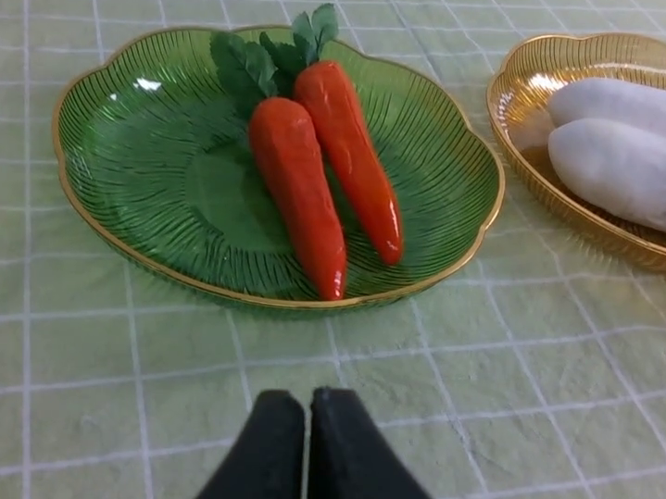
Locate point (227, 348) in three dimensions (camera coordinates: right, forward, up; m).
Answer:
(-0.051, 0.402, -0.048)

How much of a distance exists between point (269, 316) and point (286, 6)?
329 mm

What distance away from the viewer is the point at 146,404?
1.221ft

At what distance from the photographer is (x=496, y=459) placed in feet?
1.268

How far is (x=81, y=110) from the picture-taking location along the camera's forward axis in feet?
1.547

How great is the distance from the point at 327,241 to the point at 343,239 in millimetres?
11

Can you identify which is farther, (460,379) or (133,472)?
(460,379)

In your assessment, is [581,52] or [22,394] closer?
[22,394]

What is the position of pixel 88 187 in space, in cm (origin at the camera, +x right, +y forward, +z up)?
(-13.1, 44.2, 3.3)

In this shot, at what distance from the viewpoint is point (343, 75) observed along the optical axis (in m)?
0.511

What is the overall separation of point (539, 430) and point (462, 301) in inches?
3.17

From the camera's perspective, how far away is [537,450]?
39.5 cm

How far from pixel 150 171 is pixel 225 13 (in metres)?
0.207

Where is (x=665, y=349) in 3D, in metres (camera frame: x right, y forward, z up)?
(0.175, 0.453, -0.053)

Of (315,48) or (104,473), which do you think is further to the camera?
(315,48)

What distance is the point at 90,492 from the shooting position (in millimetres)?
337

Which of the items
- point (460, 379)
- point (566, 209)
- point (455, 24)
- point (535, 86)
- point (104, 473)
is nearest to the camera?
point (104, 473)

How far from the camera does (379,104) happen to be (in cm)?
55.4

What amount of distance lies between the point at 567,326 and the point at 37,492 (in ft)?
0.915

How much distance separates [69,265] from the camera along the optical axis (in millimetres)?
421

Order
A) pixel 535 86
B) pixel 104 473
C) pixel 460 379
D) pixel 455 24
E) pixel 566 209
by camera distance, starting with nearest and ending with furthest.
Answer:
pixel 104 473
pixel 460 379
pixel 566 209
pixel 535 86
pixel 455 24

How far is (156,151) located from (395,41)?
242 mm

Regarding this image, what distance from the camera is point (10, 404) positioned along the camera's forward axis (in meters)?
0.359
